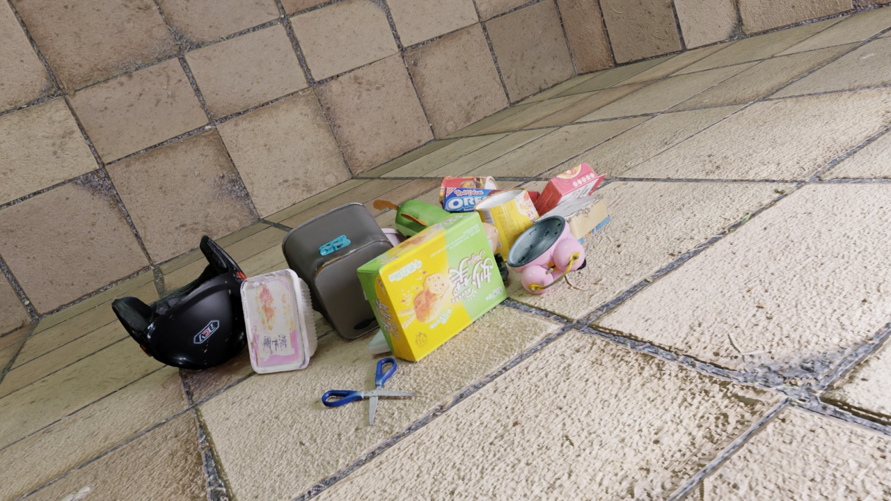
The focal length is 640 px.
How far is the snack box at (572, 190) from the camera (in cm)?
129.9
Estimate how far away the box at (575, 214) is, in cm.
117.8
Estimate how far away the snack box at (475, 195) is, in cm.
139.0
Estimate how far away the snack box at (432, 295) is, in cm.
99.9
